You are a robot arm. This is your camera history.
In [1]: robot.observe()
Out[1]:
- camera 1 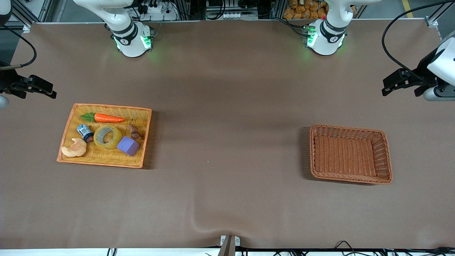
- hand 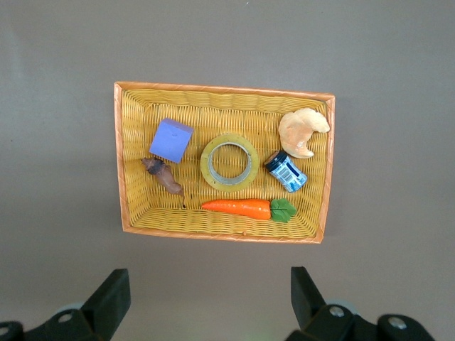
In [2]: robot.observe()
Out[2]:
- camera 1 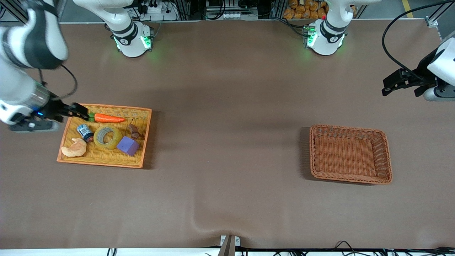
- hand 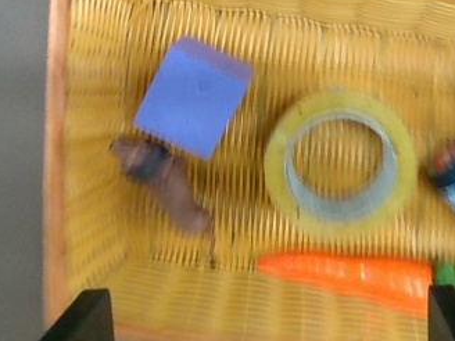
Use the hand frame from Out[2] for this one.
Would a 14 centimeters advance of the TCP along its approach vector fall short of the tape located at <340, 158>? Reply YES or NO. YES
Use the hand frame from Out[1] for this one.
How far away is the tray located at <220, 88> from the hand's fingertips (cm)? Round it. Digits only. 38
